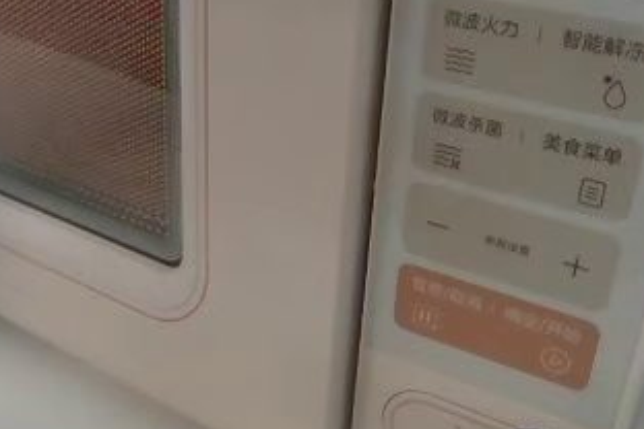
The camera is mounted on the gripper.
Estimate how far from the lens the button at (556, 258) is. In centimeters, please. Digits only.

21.6

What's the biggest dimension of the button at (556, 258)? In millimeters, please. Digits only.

58

